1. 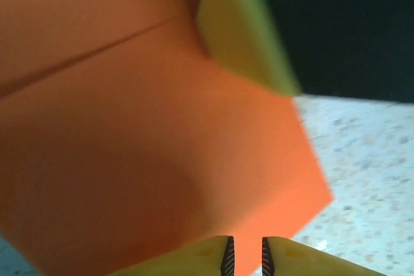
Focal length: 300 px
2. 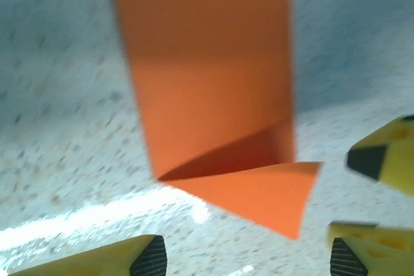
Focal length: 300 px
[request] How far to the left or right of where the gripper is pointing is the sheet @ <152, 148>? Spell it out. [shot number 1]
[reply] three centimetres left
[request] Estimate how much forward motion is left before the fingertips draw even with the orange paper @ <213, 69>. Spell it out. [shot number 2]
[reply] nine centimetres
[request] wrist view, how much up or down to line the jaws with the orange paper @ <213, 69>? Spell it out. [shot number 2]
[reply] three centimetres up
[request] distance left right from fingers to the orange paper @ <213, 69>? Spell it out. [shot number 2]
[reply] two centimetres left
